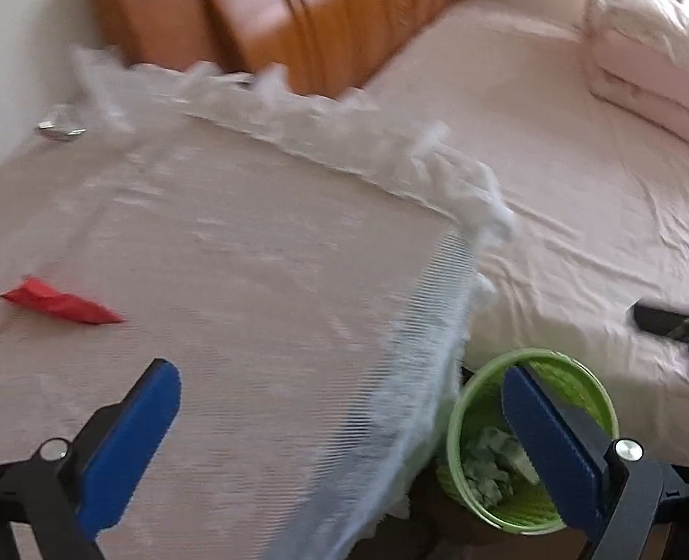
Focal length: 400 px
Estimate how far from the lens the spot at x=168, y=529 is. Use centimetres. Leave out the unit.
19.2

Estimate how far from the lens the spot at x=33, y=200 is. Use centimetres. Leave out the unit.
35.3

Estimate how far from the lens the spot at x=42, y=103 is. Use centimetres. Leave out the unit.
43.3

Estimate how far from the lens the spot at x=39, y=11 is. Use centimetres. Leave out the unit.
34.6

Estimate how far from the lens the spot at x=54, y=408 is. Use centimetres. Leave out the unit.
23.1

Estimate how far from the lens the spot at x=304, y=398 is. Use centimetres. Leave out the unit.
23.7

